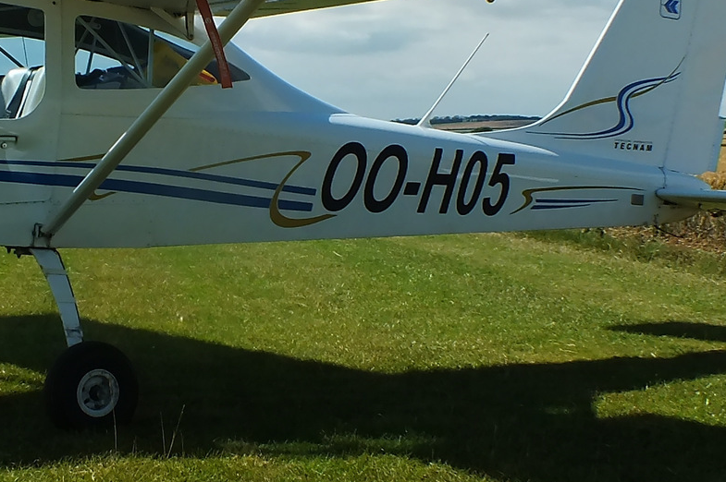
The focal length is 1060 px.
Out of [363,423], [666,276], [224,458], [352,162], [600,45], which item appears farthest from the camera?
[666,276]

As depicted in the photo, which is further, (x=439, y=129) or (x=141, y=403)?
(x=439, y=129)

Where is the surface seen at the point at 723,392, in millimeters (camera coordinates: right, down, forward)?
(2143, 902, 6905)

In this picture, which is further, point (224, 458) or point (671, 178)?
point (671, 178)

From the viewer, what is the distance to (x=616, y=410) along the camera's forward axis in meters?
6.39

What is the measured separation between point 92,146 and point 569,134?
4.20 m

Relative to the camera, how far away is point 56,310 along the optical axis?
9.67 m

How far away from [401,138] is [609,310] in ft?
12.6

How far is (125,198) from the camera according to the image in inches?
245

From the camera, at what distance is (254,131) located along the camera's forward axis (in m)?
6.69

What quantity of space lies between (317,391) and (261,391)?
0.35 m

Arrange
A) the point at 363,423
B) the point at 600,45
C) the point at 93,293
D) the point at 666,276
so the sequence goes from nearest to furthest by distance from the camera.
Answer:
the point at 363,423
the point at 600,45
the point at 93,293
the point at 666,276

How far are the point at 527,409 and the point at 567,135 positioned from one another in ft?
10.1

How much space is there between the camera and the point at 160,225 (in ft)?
21.1

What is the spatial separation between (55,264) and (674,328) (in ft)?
18.8

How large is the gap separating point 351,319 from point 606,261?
6.54m

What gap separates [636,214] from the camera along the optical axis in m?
8.89

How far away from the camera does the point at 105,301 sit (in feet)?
33.4

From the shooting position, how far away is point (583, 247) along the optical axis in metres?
16.8

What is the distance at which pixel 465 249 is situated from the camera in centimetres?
1643

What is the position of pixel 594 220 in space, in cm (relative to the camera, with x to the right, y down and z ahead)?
(175, -18, 856)

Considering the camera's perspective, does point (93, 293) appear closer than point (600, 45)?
No

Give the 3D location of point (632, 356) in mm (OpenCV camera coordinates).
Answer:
(1930, 831, 8234)
